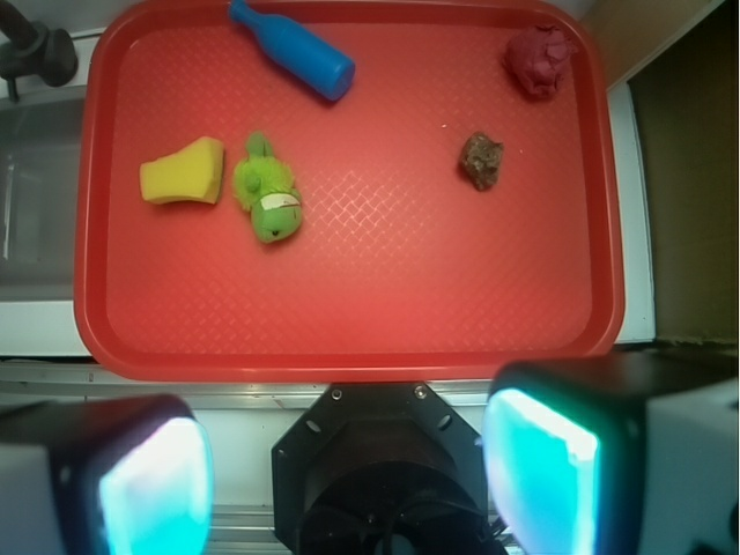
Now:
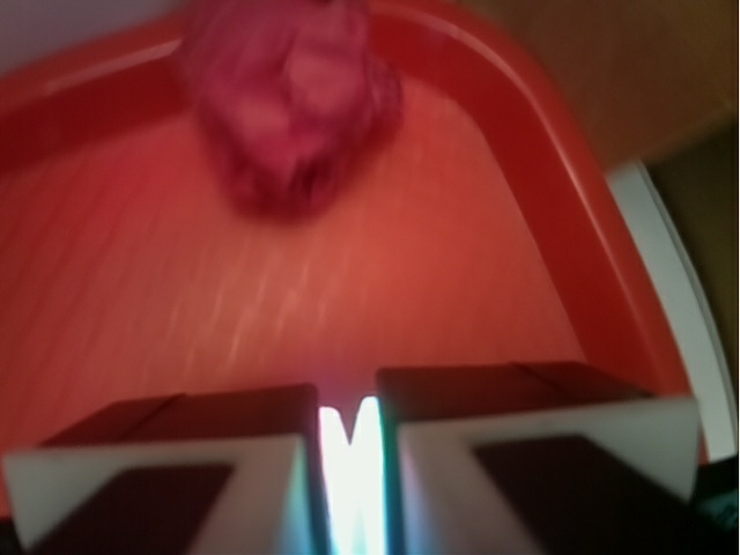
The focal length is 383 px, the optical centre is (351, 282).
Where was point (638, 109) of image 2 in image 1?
[618, 63]
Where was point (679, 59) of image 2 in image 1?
[629, 49]
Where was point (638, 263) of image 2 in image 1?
[606, 113]
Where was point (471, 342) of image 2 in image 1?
[544, 125]
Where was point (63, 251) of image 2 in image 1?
[433, 51]
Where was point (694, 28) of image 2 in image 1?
[633, 40]
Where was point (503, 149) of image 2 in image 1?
[577, 71]
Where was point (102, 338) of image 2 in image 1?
[437, 78]
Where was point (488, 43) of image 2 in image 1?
[583, 35]
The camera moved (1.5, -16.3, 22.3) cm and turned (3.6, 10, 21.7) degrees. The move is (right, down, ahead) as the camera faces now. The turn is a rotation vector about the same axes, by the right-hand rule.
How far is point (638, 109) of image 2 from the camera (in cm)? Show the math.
In image 1: (618, 63)
Lens distortion: too large to triangulate
Depth ≈ 8.1 cm
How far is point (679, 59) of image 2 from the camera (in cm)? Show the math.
In image 1: (629, 49)
Lens distortion: too large to triangulate
Depth ≈ 6.8 cm
